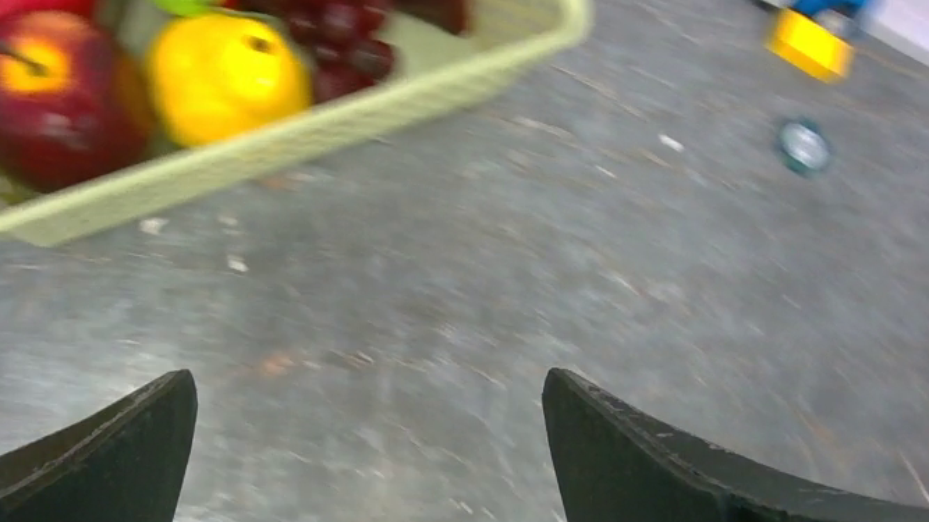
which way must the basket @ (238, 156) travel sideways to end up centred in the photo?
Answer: right
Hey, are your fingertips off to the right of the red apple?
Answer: yes
